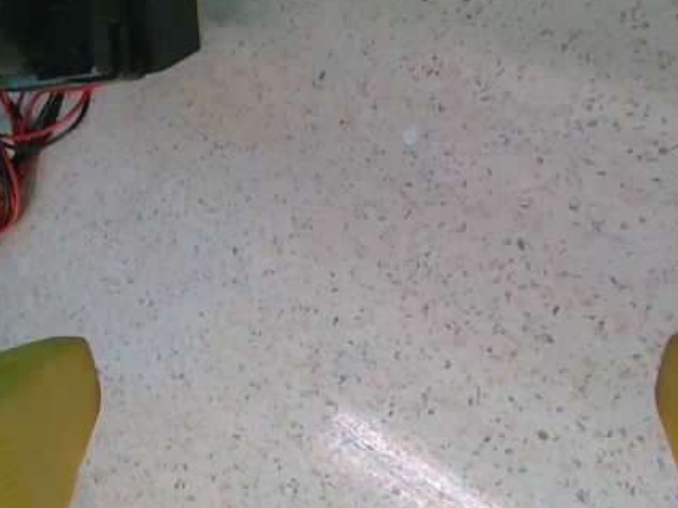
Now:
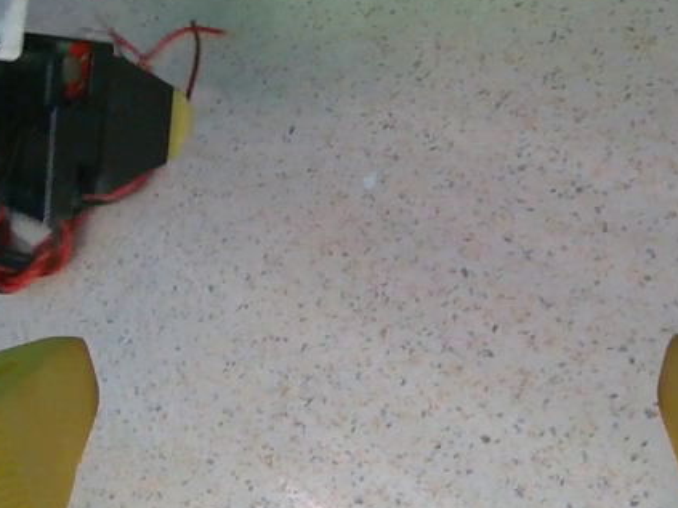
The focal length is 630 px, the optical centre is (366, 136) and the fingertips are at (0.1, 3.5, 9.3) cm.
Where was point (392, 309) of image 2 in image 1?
[436, 282]
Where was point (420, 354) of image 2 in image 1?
[468, 336]
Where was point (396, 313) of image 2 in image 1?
[441, 287]
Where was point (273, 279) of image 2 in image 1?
[302, 244]
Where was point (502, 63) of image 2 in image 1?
out of view
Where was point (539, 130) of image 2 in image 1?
[614, 78]
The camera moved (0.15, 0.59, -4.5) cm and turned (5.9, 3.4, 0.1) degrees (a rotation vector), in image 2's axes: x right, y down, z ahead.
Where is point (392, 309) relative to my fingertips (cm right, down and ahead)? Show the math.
Same point in image 1: (436, 282)
Lens distortion: small
Without the rotation = (436, 282) rotated by (-5.9, -3.4, -0.1) degrees = (400, 351)
Disparity in y = 351 - 309 = 42 px
Pixels from centre = 351 - 136 = 215 px
Depth = (focal length × move down - pixels from centre × move ahead) / disparity = (630 × 0.59 - 215 × (-4.5)) / 42 = (371.7 - (-967.5)) / 42 = 1339.2 / 42 = 31.9 cm
Right of the camera = (x - centre x) × depth / focal length = (392 - 366) × 31.9 / 630 = 1.3 cm
Down from the camera = (y - centre y) × depth / focal length = (309 - 136) × 31.9 / 630 = 8.8 cm
Offset = (right, down, depth) - fingertips = (1.3, 8.8, 31.9) - (0.1, 3.5, 9.3) = (1.2, 5.3, 22.6) cm
Between the fingers? no
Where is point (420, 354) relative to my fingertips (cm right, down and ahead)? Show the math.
Same point in image 1: (468, 336)
Lens distortion: small
Without the rotation = (468, 336) rotated by (-5.9, -3.4, -0.1) degrees = (434, 408)
Disparity in y = 408 - 354 = 54 px
Pixels from centre = 408 - 136 = 272 px
Depth = (focal length × move down - pixels from centre × move ahead) / disparity = (630 × 0.59 - 272 × (-4.5)) / 54 = (371.7 - (-1224)) / 54 = 1595.7 / 54 = 29.6 cm
Right of the camera ≈ 2.6 cm
Down from the camera ≈ 10.4 cm
Offset = (right, down, depth) - fingertips = (2.6, 10.4, 29.6) - (0.1, 3.5, 9.3) = (2.5, 6.9, 20.3) cm
Between the fingers? no
